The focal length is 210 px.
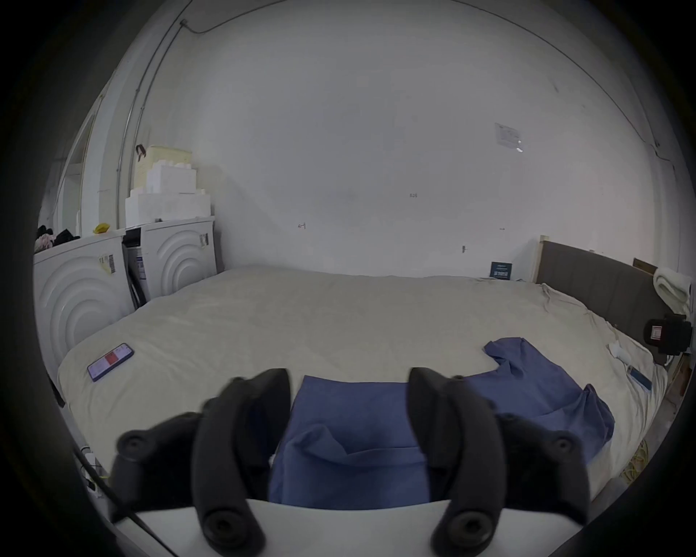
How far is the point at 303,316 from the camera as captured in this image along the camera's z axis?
2.043 ft

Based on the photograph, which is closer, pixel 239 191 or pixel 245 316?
pixel 245 316

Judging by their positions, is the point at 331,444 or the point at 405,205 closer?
the point at 331,444

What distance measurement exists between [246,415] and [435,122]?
140.0 cm

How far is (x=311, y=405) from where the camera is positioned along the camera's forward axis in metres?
0.307

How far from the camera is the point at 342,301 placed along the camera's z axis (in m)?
0.755

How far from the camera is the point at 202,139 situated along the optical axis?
1058 mm

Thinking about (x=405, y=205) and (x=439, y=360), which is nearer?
(x=439, y=360)

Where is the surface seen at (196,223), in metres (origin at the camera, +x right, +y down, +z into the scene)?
(-0.886, -0.323, 0.958)

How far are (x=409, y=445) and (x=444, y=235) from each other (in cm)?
110.7

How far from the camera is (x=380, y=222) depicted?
112.6 cm

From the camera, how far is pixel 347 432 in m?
0.261

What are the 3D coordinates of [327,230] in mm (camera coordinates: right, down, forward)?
(-121, -282, 1173)

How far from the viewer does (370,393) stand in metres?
0.341

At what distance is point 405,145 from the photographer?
0.979 metres

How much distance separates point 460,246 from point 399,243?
0.377 m

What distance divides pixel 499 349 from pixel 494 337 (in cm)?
9.1

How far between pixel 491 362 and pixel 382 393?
0.296 m

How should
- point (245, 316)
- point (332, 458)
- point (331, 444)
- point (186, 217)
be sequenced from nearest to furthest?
1. point (332, 458)
2. point (331, 444)
3. point (245, 316)
4. point (186, 217)

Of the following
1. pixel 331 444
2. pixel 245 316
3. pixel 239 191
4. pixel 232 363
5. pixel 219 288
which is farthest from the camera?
pixel 239 191

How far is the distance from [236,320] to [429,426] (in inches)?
24.17

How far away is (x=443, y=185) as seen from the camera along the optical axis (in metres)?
1.020

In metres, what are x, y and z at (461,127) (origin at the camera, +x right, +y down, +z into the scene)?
(0.676, -0.914, 0.888)
